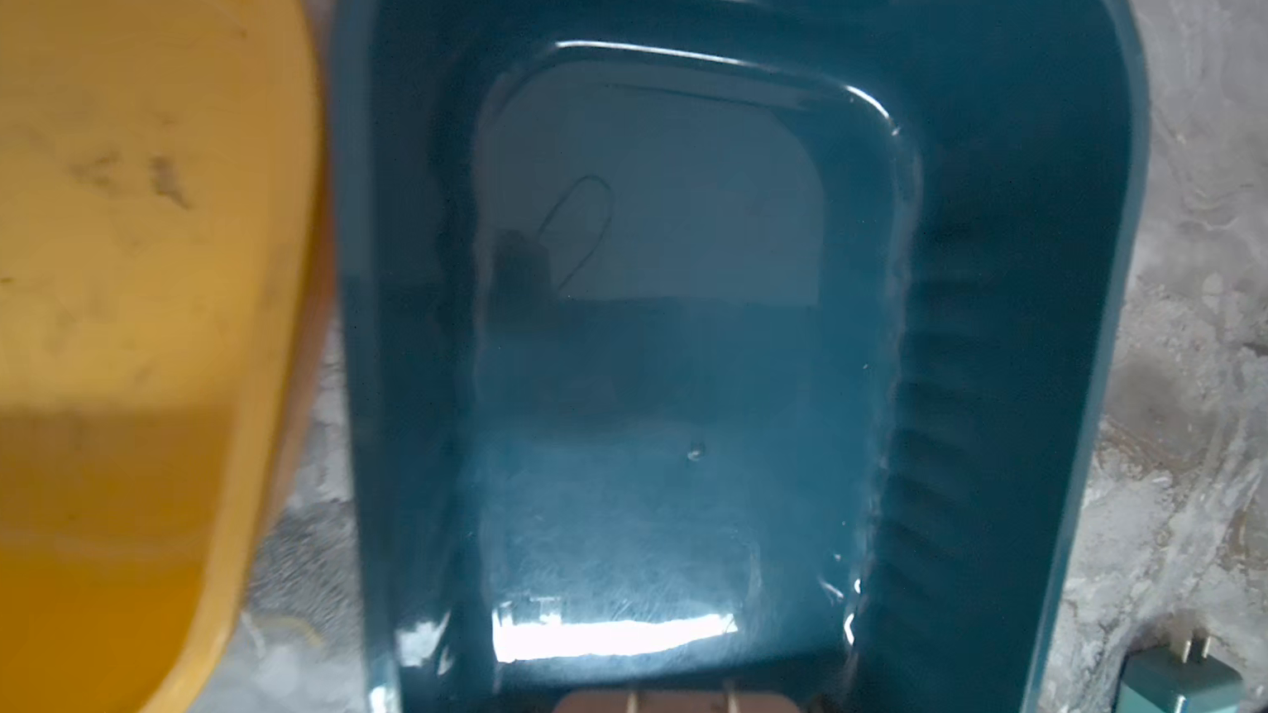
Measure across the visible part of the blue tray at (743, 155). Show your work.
True span ≈ 16.1 cm
Edges: (350, 393), (1100, 393)
Span in the image = 1100 − 350 = 750 px
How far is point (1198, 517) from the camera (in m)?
0.255
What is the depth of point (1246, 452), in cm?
25.4
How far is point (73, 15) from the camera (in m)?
0.119
